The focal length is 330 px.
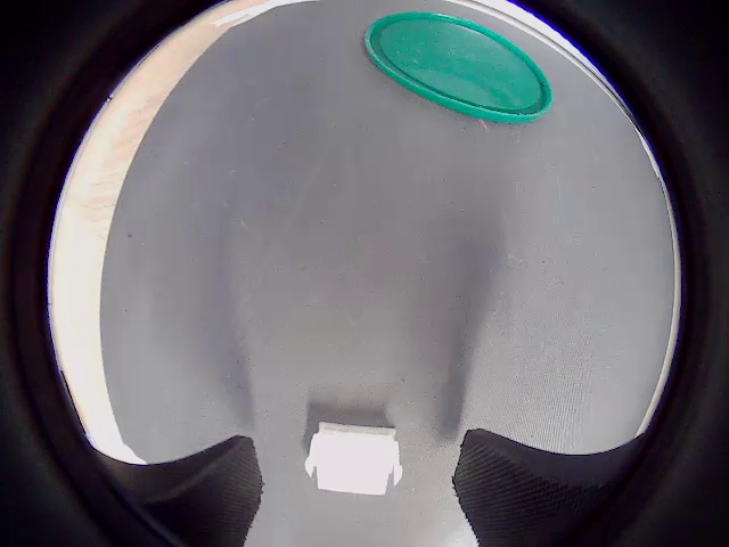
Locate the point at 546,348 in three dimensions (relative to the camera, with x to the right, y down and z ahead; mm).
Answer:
(61, 22, 91)

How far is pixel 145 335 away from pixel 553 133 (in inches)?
7.49

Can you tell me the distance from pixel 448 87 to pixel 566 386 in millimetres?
122

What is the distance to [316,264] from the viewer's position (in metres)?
0.095

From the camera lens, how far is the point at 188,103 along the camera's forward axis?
3.96 inches

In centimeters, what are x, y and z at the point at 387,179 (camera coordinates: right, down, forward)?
(0.6, -3.1, 9.5)

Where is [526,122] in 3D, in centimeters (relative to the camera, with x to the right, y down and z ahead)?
(6.3, -6.3, 9.3)

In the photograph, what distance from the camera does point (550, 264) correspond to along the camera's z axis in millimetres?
92

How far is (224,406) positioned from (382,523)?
0.080 metres

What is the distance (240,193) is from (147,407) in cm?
10.8

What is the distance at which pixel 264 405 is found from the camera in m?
0.094

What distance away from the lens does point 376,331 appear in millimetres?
93

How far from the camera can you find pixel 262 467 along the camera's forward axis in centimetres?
9.3

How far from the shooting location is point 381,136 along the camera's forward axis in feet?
0.313

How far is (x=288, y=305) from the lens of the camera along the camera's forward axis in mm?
95

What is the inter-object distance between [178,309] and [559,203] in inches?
5.69

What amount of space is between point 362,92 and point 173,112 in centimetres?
10.0

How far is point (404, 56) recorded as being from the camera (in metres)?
0.094
